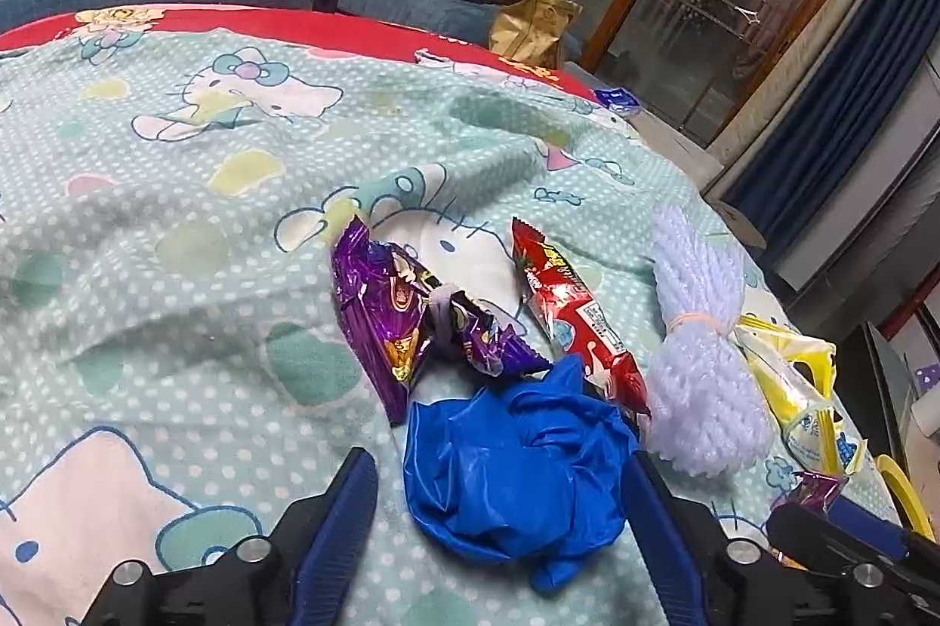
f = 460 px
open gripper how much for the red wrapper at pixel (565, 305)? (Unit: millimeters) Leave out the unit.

24

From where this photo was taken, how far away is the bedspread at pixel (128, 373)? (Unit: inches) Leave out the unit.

4.0

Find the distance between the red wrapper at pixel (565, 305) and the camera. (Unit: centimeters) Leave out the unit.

18.2

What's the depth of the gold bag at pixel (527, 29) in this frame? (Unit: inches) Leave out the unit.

32.1

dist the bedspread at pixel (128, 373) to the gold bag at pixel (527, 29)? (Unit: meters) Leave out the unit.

0.993

